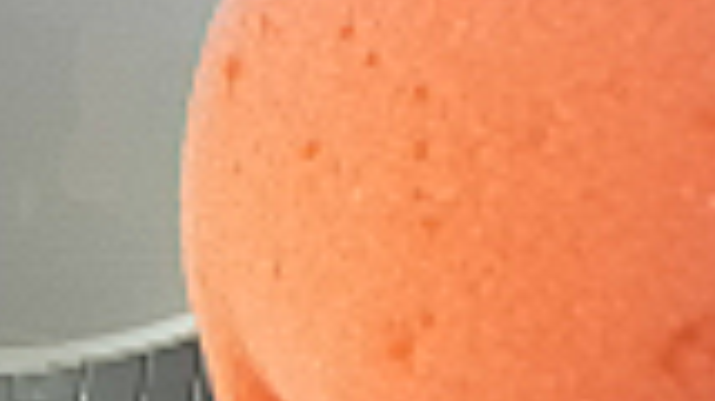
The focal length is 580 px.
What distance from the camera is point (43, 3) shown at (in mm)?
349

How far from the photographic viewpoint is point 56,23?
1.166 ft

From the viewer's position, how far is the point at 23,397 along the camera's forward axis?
663 mm

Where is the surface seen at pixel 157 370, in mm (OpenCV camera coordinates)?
(-272, 231, 759)

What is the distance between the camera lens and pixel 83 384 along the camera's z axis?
70.4 centimetres

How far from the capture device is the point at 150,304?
1.326ft

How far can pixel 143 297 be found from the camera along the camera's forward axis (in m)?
0.403

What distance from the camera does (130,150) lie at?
1.292 feet

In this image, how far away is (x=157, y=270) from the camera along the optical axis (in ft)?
1.337

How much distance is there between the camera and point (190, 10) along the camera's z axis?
37.5 centimetres
